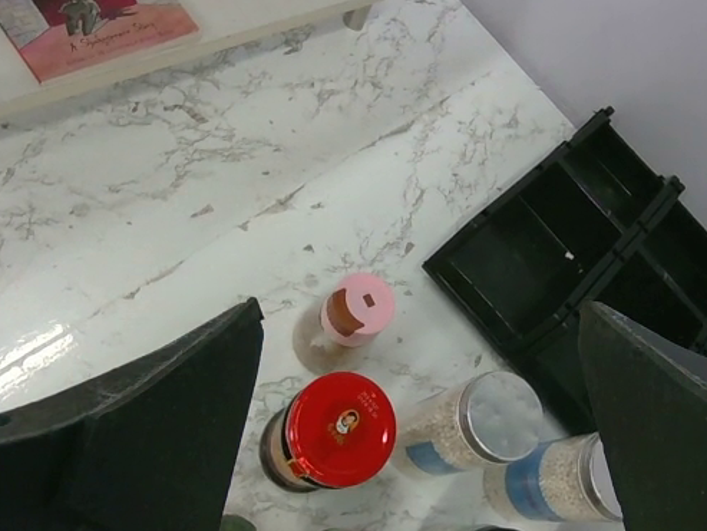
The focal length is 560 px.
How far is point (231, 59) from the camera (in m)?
0.568
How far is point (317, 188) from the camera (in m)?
0.546
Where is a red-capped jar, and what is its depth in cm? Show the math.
Position in the image: (331, 438)
Opposite edges: (292, 399), (367, 478)
Apparent size = √((367 − 292)² + (478 − 399)²) = 109 px
True size ≈ 6.3 cm
Distance from the camera = focal length × true size / apparent size = 560 × 6.3 / 109 = 32.4 cm
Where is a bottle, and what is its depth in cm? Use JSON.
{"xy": [340, 323], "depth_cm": 39.3}
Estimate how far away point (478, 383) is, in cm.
36.2
